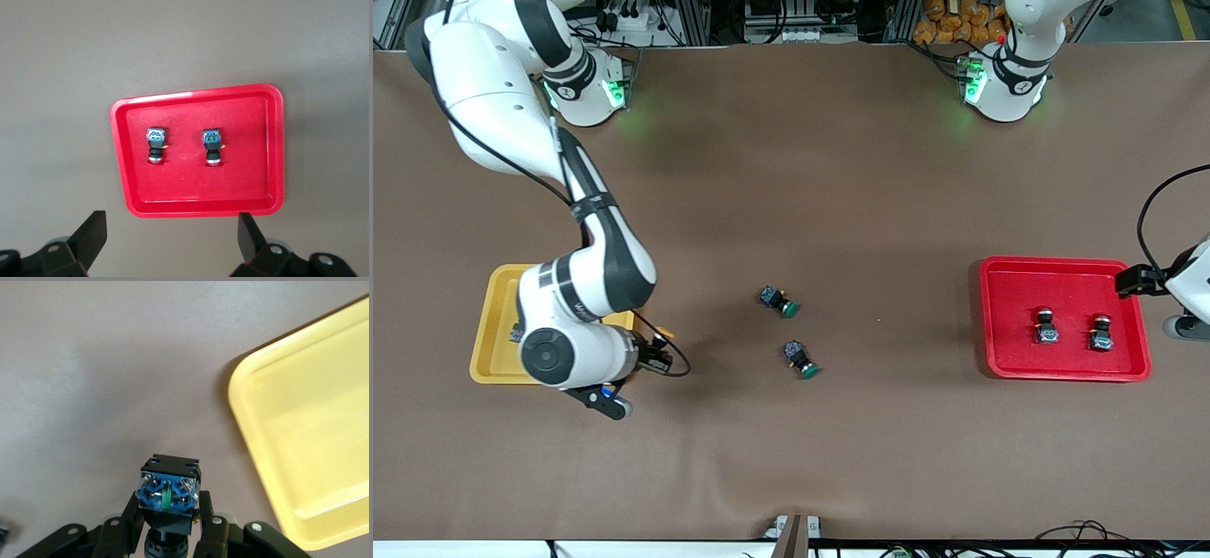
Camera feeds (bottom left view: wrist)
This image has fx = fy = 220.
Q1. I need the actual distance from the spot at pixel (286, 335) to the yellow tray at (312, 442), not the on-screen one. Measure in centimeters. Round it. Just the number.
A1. 13

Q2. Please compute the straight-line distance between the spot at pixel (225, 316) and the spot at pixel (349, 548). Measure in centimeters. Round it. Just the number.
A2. 36

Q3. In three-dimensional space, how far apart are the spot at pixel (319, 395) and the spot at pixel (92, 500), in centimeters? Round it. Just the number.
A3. 29

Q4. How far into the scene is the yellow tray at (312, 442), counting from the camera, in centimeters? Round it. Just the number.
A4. 26

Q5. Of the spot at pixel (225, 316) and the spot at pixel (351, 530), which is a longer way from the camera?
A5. spot at pixel (351, 530)

